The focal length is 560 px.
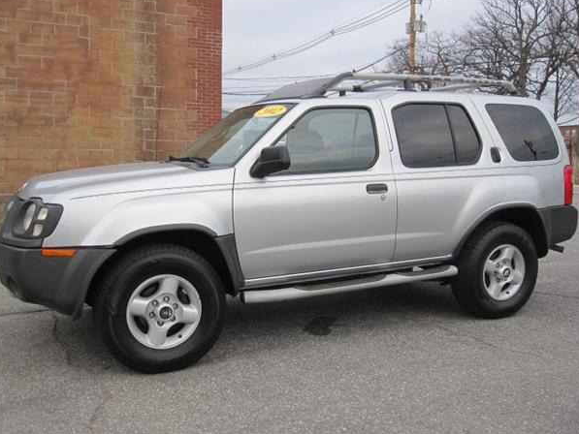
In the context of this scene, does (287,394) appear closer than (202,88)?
Yes

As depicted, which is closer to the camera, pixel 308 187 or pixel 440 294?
pixel 308 187

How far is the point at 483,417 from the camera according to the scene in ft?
10.2

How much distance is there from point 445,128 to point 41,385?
374cm

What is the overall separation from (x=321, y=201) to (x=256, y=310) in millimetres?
1599

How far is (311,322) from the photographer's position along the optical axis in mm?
4892

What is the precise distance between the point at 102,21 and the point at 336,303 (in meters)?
8.16

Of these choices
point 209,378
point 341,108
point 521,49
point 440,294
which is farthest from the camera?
point 521,49

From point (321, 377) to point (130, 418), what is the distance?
1.23m

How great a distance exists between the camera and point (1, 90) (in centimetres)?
1028

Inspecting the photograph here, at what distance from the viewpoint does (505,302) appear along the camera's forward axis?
194 inches

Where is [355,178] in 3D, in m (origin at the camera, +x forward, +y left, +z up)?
(4.34, -0.51, 0.30)

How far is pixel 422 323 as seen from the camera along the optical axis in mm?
4857

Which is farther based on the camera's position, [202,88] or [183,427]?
[202,88]

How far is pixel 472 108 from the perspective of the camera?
5036 millimetres

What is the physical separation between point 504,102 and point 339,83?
157cm

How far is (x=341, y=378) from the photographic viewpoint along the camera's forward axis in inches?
145

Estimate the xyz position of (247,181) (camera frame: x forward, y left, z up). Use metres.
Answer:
(3.96, 0.29, 0.25)

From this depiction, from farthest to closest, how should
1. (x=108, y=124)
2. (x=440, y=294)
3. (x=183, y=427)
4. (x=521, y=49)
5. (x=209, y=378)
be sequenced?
(x=521, y=49), (x=108, y=124), (x=440, y=294), (x=209, y=378), (x=183, y=427)

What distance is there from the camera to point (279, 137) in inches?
163

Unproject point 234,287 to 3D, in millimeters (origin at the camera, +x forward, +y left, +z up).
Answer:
(4006, 396, -503)

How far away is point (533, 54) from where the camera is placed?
37802mm

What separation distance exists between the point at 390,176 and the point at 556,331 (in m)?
1.88
